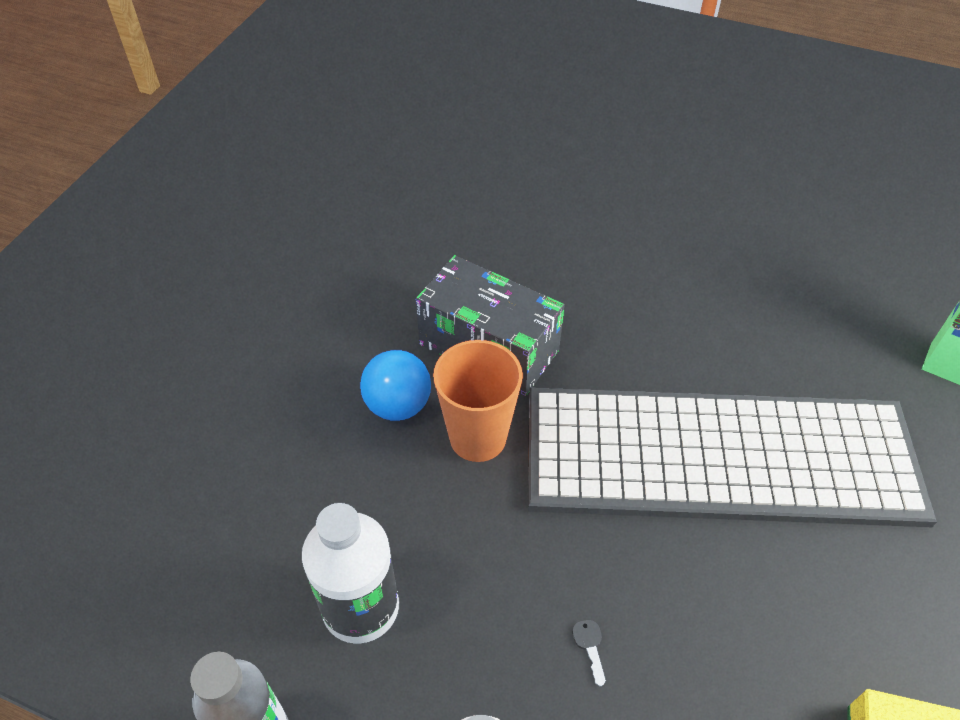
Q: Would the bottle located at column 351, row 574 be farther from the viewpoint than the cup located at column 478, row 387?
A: no
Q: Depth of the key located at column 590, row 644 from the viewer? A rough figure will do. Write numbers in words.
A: seven hundred one millimetres
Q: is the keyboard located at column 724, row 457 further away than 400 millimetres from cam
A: yes
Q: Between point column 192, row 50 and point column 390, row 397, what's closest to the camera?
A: point column 390, row 397
